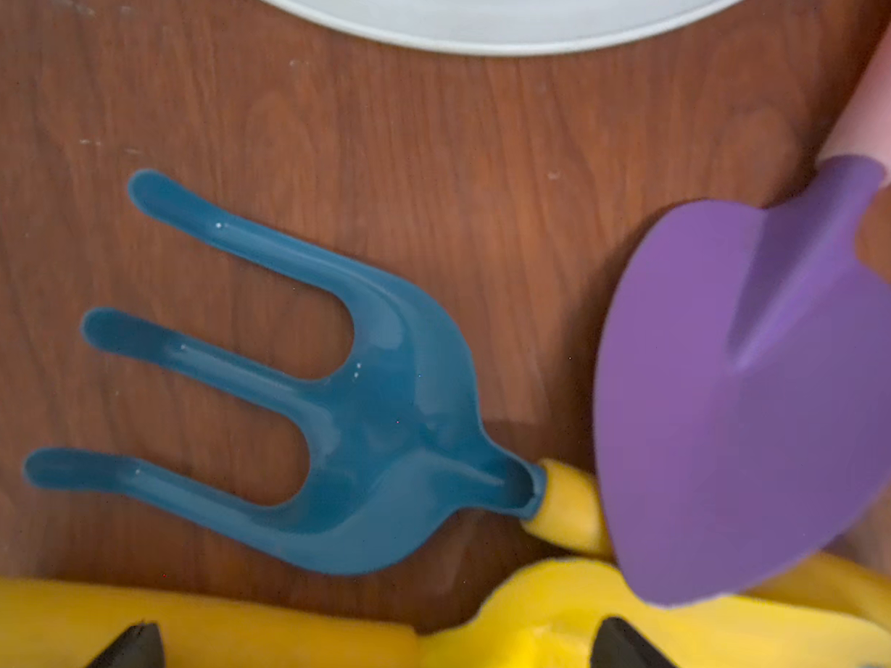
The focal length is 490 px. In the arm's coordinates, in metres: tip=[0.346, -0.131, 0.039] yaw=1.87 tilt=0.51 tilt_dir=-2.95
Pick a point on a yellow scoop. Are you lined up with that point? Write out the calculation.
Yellow scoop: pixel (779, 660)
Where the gripper would land: (373, 578)
Offset right in the image ≈ 0.089 m
Offset up in the image ≈ -0.012 m
Image right, in the arm's axes = (cos(yaw), sin(yaw)) = (cos(1.87), sin(1.87)) = (-0.295, 0.956)
Image up, in the arm's axes = (-sin(yaw), cos(yaw)) = (-0.956, -0.295)
Move = offset right × image right + offset up × image up = 0.089 × (-0.295, 0.956) + (-0.012) × (-0.956, -0.295) = (-0.015, 0.089) m
New position = tip + move = (0.346, -0.131) + (-0.015, 0.089) = (0.331, -0.042) m
Distance to move = √((-0.015)² + 0.089²) = 0.090 m
Lined up (within 0.02 m)? 0.090 ≥ 0.02, so no
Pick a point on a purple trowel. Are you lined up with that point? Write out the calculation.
Purple trowel: pixel (765, 382)
Where the gripper would land: (373, 578)
Offset right in the image ≈ 0.097 m
Offset up in the image ≈ 0.046 m
Image right, in the arm's axes = (cos(yaw), sin(yaw)) = (cos(1.87), sin(1.87)) = (-0.295, 0.956)
Image up, in the arm's axes = (-sin(yaw), cos(yaw)) = (-0.956, -0.295)
Move = offset right × image right + offset up × image up = 0.097 × (-0.295, 0.956) + 0.046 × (-0.956, -0.295) = (-0.073, 0.079) m
New position = tip + move = (0.346, -0.131) + (-0.073, 0.079) = (0.273, -0.052) m
Distance to move = √((-0.073)² + 0.079²) = 0.108 m
Lined up (within 0.02 m)? 0.108 ≥ 0.02, so no
